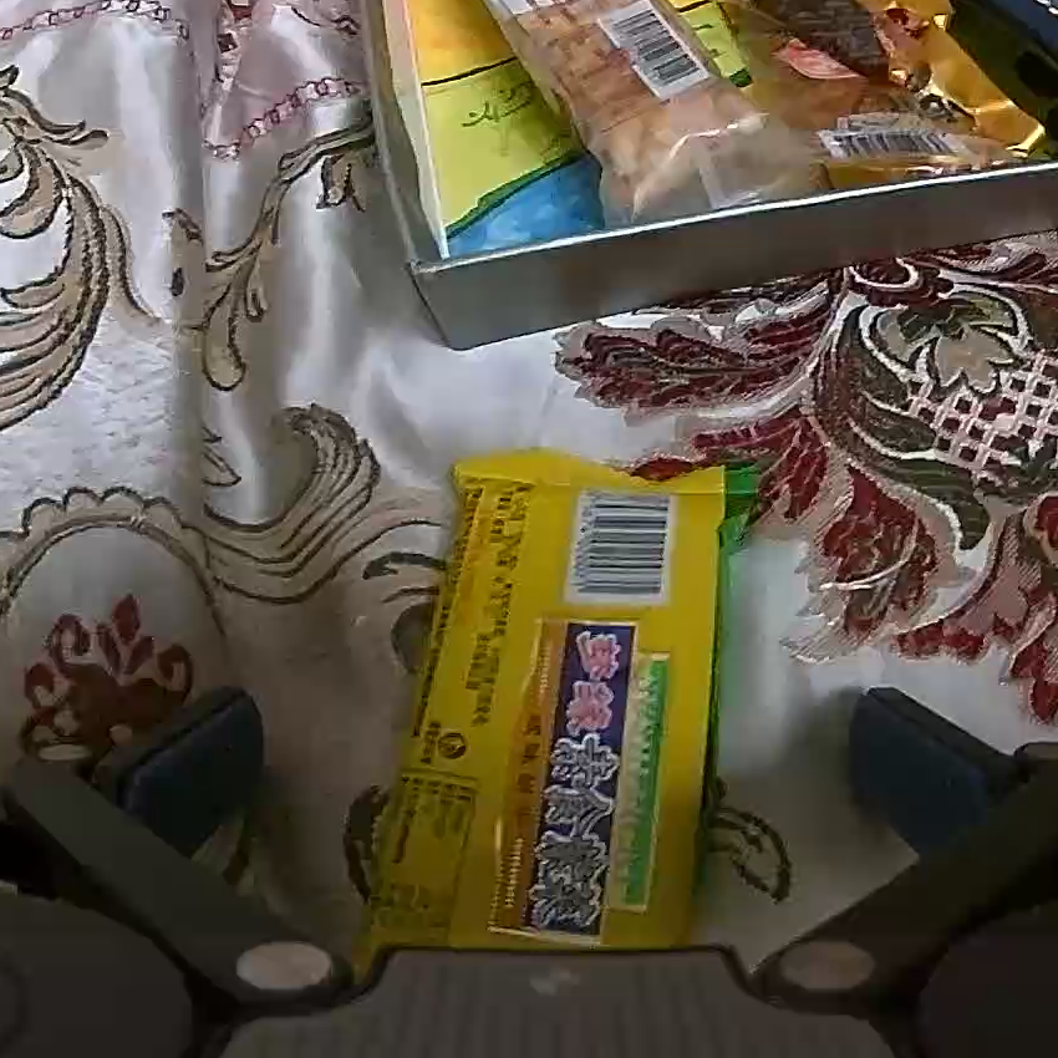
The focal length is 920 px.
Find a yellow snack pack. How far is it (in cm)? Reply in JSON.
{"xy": [547, 804], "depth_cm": 13.8}
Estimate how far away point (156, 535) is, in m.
0.154
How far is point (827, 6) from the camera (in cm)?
21.5
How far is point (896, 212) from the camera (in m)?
0.186
